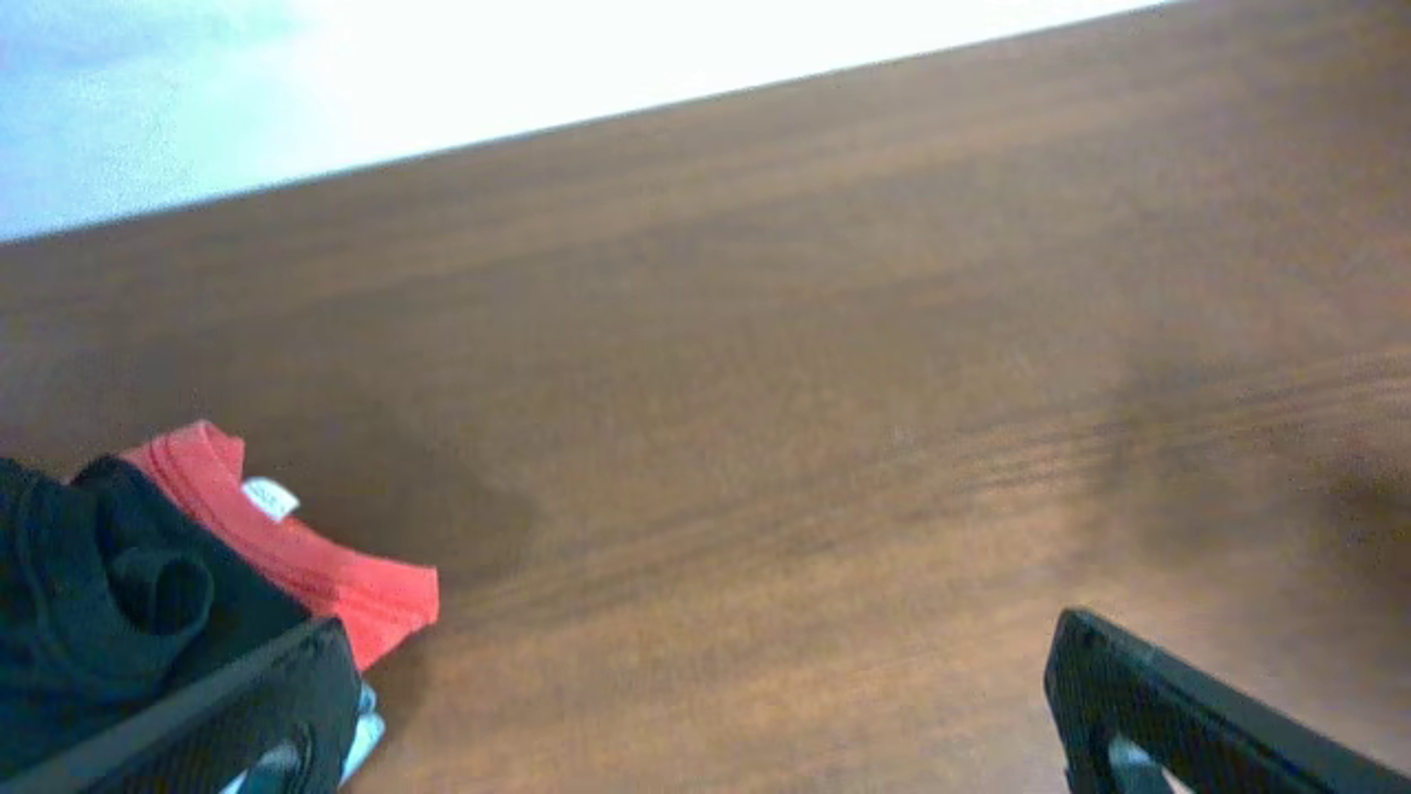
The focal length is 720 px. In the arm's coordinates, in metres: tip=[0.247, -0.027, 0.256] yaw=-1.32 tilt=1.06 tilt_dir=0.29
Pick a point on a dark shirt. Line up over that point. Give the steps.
Dark shirt: at (91, 607)
Spot straight below the gripper: below the image
Offset right in the image ≈ -0.229 m
Offset up in the image ≈ 0.053 m
Image right, in the arm's axes = (cos(yaw), sin(yaw)) = (cos(-1.32), sin(-1.32)) = (0.248, -0.969)
Image up, in the arm's axes = (-sin(yaw), cos(yaw)) = (0.969, 0.248)
Move = offset right × image right + offset up × image up = -0.229 × (0.248, -0.969) + 0.053 × (0.969, 0.248) = (-0.005, 0.235) m
New position = tip + move = (0.247, -0.027) + (-0.005, 0.235) = (0.242, 0.208) m
Length of the move = √((-0.005)² + 0.235²) = 0.235 m
Lined up before moving (within 0.02 m)? 0.235 ≥ 0.02, so no
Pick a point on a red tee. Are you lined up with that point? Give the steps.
Red tee: at (309, 561)
Spot straight below the gripper: below the image
Offset right in the image ≈ -0.188 m
Offset up in the image ≈ 0.091 m
Image right, in the arm's axes = (cos(yaw), sin(yaw)) = (cos(-1.32), sin(-1.32)) = (0.248, -0.969)
Image up, in the arm's axes = (-sin(yaw), cos(yaw)) = (0.969, 0.248)
Move = offset right × image right + offset up × image up = -0.188 × (0.248, -0.969) + 0.091 × (0.969, 0.248) = (0.042, 0.205) m
New position = tip + move = (0.247, -0.027) + (0.042, 0.205) = (0.289, 0.178) m
Length of the move = √(0.042² + 0.205²) = 0.209 m
Lined up (within 0.02 m)? 0.209 ≥ 0.02, so no
